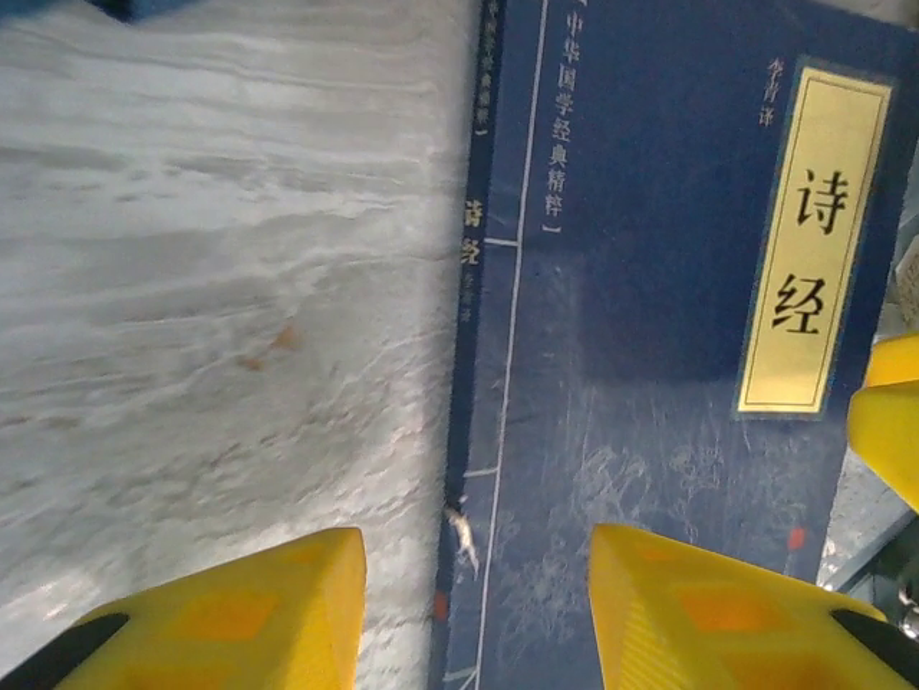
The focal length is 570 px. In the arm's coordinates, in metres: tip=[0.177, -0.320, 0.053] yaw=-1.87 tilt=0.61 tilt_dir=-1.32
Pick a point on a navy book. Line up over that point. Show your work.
Navy book: at (646, 361)
Where the gripper would land: (390, 485)
Error right in the picture: about 0.065 m
Error up in the picture: about 0.024 m
Picture right, in the arm's axes = (cos(yaw), sin(yaw)) = (cos(-1.87), sin(-1.87)) = (-0.295, -0.956)
Picture up, in the arm's axes = (-sin(yaw), cos(yaw)) = (0.956, -0.295)
Move = error right * picture right + error up * picture up = 0.065 * (-0.295, -0.956) + 0.024 * (0.956, -0.295) = (0.004, -0.069) m
Target = tip + move = (0.177, -0.320) + (0.004, -0.069) = (0.181, -0.389) m
Distance to move = sqrt(0.004^2 + (-0.069)^2) = 0.069 m
Already lined up (within 0.02 m)? 0.069 >= 0.02, so no
